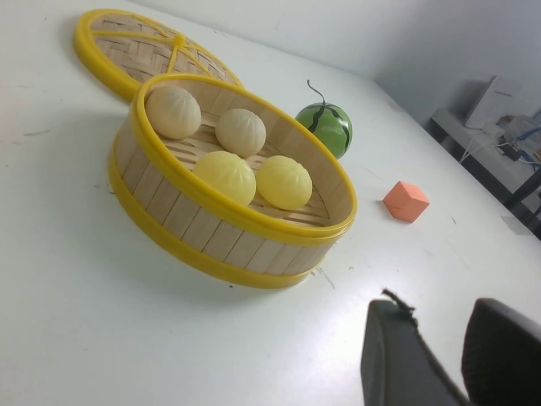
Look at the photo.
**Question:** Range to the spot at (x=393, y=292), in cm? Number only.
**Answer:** 51.1

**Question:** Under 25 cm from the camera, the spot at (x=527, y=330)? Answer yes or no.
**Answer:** yes

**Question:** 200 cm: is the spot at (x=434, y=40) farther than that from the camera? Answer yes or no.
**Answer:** no

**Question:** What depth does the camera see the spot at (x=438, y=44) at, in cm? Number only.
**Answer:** 118.8

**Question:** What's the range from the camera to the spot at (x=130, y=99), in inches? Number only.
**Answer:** 20.5

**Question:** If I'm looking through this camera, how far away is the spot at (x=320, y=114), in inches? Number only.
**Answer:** 23.4

